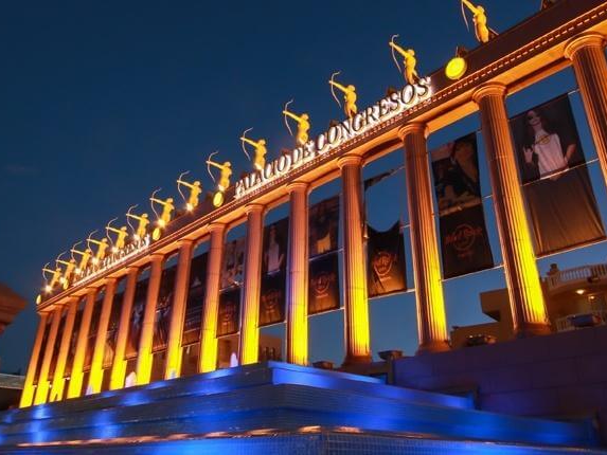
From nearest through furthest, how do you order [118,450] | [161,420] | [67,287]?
[118,450], [161,420], [67,287]

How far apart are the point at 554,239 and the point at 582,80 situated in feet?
12.2

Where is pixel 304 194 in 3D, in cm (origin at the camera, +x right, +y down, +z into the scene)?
(5, -115, 1737)

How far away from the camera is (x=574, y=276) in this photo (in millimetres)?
22133

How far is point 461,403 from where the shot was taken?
31.3ft

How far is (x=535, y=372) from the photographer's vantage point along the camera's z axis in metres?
9.27

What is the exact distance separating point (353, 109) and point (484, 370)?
9.51 meters

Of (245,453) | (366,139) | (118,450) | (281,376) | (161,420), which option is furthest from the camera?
(366,139)

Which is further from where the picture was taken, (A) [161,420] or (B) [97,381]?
(B) [97,381]

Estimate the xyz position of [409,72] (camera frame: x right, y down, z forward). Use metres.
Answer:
(3.18, -4.64, 14.98)

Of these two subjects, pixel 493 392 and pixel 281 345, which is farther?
pixel 281 345

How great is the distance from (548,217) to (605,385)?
3.73 metres

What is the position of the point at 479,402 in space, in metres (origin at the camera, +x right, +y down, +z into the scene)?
(3.47, 3.46, 9.83)

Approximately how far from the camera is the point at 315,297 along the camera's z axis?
15.5m

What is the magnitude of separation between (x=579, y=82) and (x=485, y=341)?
20.3ft

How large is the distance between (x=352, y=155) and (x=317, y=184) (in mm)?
2398

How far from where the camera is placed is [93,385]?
2374 cm

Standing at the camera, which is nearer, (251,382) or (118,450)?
(118,450)

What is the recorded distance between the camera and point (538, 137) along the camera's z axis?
1141 centimetres

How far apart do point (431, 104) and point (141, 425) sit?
10.9 meters

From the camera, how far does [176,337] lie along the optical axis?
66.9 feet

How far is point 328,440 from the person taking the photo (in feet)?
9.87

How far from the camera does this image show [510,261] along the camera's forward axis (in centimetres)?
1083
